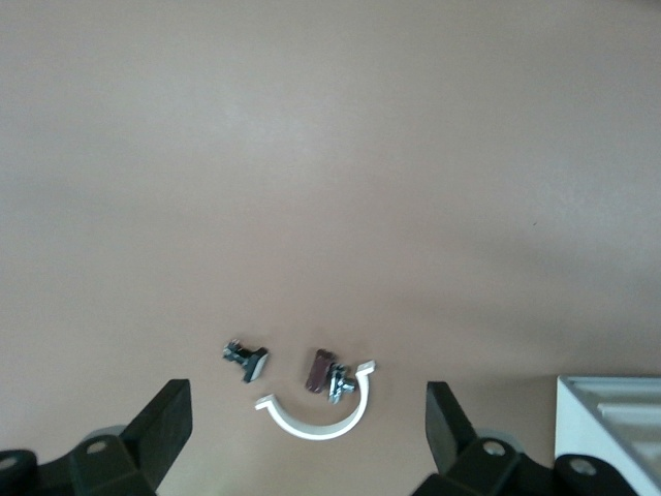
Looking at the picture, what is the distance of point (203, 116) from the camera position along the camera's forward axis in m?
0.583

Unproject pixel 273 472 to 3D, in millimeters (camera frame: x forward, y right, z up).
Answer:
(671, -102, -372)

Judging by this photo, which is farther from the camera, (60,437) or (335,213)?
(60,437)

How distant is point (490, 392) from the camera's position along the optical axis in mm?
601

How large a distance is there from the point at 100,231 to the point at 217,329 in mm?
242

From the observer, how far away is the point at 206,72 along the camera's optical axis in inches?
22.49

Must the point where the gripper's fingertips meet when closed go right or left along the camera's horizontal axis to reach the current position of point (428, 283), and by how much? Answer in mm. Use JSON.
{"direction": "right", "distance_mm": 148}

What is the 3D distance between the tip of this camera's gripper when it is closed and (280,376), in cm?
50.0

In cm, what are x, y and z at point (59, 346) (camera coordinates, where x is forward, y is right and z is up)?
(68.1, -47.1, -16.2)

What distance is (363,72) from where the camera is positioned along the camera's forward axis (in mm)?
545

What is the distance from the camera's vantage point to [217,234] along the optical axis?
2.006ft

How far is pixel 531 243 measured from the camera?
556 mm

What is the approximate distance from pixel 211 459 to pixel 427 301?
1.502 ft

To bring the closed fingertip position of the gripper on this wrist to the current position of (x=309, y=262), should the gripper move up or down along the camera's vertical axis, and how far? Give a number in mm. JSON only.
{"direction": "up", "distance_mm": 47}

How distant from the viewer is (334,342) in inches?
24.35

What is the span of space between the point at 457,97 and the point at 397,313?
31.4 centimetres

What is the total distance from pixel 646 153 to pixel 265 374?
62.4cm

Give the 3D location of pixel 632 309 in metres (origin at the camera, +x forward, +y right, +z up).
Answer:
(0.555, 0.418, -0.080)

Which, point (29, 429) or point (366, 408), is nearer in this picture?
point (366, 408)

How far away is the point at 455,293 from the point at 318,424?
304 mm

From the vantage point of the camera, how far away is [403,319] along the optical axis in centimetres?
59.9

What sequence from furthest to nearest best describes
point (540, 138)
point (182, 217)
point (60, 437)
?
point (60, 437), point (182, 217), point (540, 138)

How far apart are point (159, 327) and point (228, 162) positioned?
292 mm

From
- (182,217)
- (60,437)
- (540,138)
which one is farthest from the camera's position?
(60,437)

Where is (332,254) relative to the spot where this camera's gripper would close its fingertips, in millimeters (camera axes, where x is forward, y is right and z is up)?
(431, 8, 59)

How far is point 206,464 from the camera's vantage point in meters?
0.685

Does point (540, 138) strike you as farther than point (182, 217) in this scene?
No
